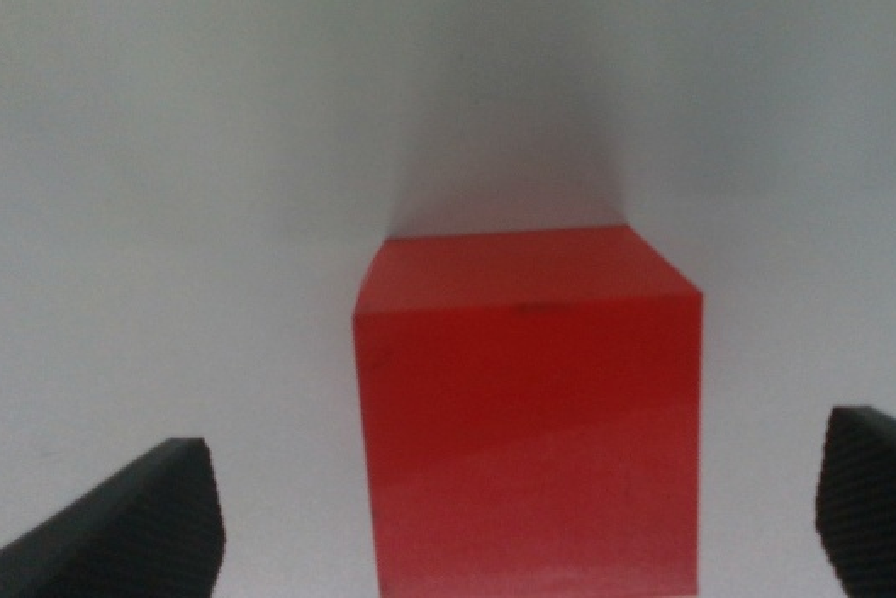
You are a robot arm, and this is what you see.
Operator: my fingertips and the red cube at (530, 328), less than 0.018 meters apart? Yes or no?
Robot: No
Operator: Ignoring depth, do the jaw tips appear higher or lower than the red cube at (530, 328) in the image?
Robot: Lower
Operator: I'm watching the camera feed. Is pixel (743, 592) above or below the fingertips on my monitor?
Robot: Below
